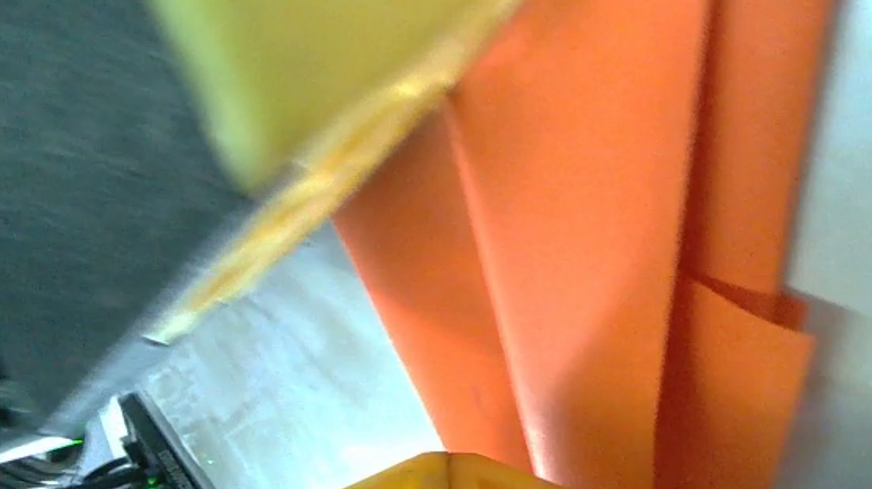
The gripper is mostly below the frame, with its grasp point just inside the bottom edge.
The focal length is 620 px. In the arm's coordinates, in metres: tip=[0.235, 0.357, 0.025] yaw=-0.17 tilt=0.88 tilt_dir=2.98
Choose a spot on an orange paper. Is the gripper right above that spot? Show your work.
Orange paper: at (621, 137)
Where the gripper would land: (511, 443)
Gap right in the image ≈ 0.016 m
Gap up in the image ≈ 0.055 m
Image right, in the arm's axes = (cos(yaw), sin(yaw)) = (cos(-0.17), sin(-0.17)) = (0.986, -0.169)
Image up, in the arm's axes = (-sin(yaw), cos(yaw)) = (0.169, 0.986)
Move = gap right × image right + gap up × image up = 0.016 × (0.986, -0.169) + 0.055 × (0.169, 0.986) = (0.025, 0.052) m
Target = tip + move = (0.235, 0.357) + (0.025, 0.052) = (0.260, 0.409) m
Length of the move = √(0.025² + 0.052²) = 0.058 m
Lined up (within 0.02 m)? 0.058 ≥ 0.02, so no
